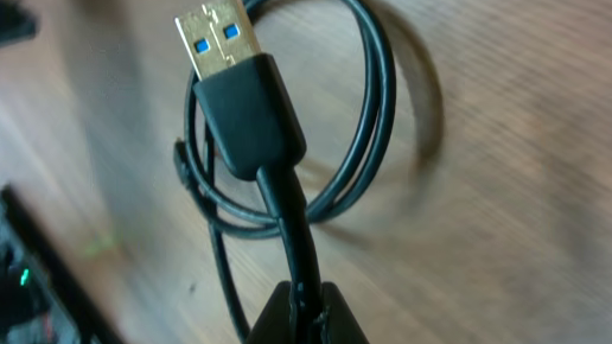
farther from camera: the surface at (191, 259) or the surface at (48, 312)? The surface at (48, 312) lies farther out.
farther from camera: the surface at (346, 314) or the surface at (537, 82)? The surface at (537, 82) lies farther out.
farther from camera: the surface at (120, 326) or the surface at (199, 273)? The surface at (120, 326) lies farther out.
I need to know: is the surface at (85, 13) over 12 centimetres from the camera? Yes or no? yes
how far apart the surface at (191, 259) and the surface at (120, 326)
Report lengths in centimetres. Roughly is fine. I'd say 17 centimetres.
